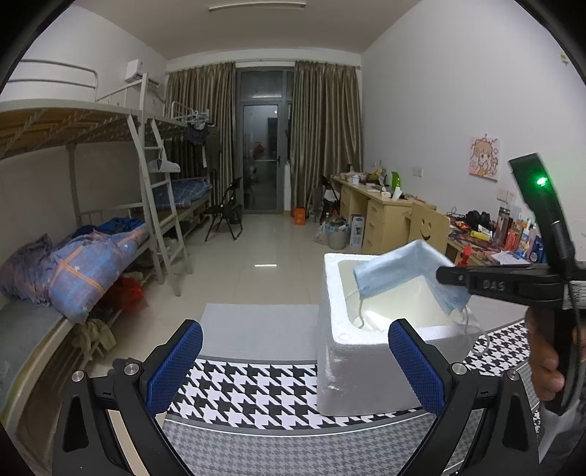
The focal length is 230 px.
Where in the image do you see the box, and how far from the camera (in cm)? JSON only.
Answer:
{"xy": [352, 366], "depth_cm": 18.9}

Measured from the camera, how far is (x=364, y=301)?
344 millimetres

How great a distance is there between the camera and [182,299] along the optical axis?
1.64 metres

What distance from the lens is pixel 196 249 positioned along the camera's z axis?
8.261 ft

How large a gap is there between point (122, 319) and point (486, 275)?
6.331ft

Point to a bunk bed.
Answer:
[35,329]

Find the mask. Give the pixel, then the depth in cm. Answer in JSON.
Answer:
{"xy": [396, 269], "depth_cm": 22.9}

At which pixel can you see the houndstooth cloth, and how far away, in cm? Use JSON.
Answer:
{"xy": [249, 388], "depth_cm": 28.6}

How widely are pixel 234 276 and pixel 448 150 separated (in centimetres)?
223.1

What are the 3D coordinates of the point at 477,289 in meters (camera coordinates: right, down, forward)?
(0.130, 0.025, 0.121)

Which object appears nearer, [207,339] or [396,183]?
[207,339]

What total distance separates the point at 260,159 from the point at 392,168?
85.38 inches

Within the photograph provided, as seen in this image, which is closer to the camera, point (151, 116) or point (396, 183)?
point (151, 116)

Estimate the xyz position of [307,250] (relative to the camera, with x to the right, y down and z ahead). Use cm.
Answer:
(14.4, -5.3, 256.9)

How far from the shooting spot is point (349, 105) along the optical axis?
10.055ft

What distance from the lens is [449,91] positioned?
47.17 inches

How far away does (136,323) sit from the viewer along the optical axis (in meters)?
1.30

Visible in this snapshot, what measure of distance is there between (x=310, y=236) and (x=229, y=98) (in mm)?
2598

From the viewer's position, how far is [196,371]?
302mm

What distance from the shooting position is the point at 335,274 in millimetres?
280

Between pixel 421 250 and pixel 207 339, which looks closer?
pixel 421 250
